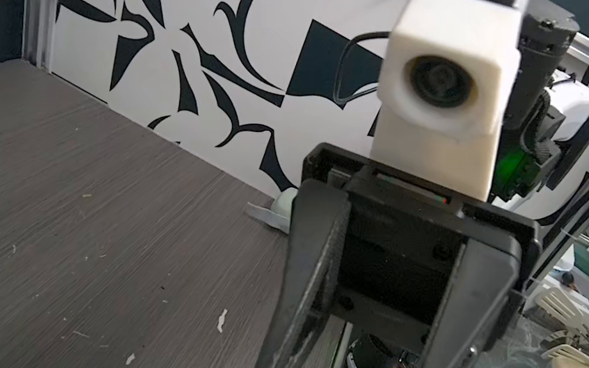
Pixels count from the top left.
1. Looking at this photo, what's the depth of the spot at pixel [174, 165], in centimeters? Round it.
78 cm
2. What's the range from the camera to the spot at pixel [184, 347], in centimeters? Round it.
52 cm
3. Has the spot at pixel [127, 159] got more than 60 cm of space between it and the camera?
yes
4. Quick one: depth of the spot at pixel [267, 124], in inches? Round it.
33 in
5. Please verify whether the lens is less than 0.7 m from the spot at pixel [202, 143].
no
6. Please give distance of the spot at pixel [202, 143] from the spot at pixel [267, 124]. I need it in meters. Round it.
0.15 m
